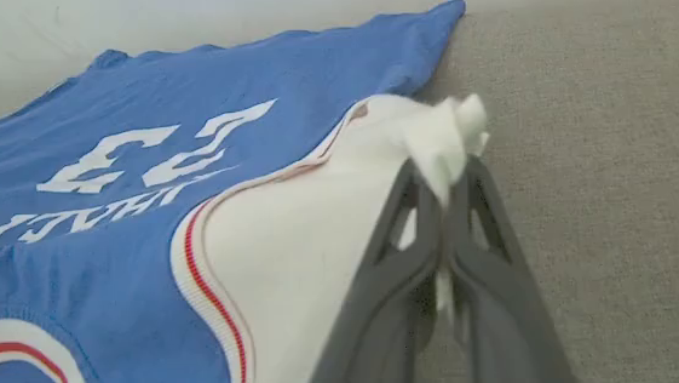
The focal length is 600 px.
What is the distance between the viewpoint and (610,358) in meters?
0.252

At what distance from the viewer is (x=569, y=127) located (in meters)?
0.330

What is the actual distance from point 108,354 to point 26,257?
0.222ft

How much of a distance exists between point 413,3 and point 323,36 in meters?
0.125

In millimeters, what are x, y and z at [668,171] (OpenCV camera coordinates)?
(171, -8, 292)

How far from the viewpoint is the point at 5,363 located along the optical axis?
0.276 meters

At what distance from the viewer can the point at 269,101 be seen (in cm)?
40.8

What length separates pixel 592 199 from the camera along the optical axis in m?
0.297

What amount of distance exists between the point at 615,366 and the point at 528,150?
125 millimetres

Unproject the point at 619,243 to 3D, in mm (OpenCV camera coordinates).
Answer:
(134, 26, 278)

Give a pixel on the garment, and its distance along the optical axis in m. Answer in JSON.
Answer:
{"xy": [35, 268], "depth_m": 0.275}

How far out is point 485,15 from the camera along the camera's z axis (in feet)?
1.446

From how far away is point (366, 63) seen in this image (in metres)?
0.424

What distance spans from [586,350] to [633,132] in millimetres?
128

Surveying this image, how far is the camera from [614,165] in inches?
11.98
